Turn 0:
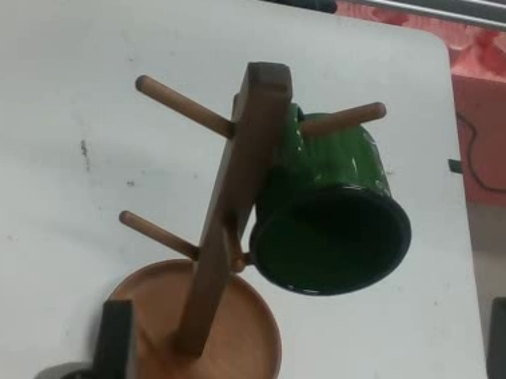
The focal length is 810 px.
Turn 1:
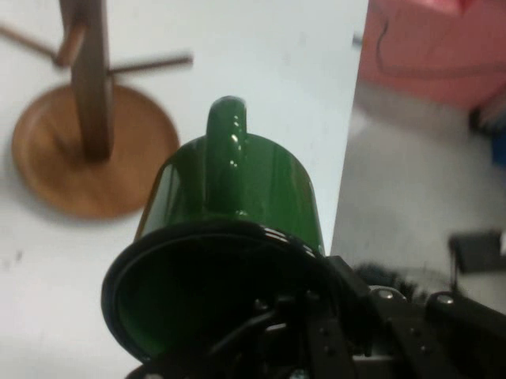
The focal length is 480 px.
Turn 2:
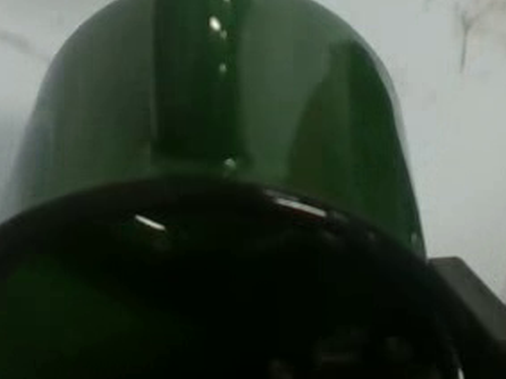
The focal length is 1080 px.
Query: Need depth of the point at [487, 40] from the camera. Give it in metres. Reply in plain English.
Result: Estimated at 0.368 metres.
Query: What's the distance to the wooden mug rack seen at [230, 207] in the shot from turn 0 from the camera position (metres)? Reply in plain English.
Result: The depth is 0.489 metres.
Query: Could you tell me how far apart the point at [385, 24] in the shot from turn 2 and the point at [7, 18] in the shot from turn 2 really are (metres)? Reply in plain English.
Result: Best guess: 0.125 metres.
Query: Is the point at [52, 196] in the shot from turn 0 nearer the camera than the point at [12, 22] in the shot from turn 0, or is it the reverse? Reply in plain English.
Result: Pretty sure it's the point at [52, 196] in the shot from turn 0.
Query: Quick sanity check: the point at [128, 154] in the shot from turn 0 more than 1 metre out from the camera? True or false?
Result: false
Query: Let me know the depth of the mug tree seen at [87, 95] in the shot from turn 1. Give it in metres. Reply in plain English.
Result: Around 0.356 metres.
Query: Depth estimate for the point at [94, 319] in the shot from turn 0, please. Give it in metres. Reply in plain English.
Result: About 0.660 metres.
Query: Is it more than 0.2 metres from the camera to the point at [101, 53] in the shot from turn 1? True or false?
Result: true
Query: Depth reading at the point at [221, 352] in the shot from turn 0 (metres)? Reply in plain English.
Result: 0.658 metres.
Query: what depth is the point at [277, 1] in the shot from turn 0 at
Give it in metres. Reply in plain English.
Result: It's 1.245 metres away.
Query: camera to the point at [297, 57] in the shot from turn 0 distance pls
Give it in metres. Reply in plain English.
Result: About 0.907 metres from the camera.
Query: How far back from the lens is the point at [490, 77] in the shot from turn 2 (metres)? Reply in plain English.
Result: Looks like 0.372 metres.
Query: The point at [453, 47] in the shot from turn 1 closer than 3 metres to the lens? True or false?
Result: true
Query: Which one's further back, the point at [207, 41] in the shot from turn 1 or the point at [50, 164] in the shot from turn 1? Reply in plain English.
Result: the point at [207, 41] in the shot from turn 1
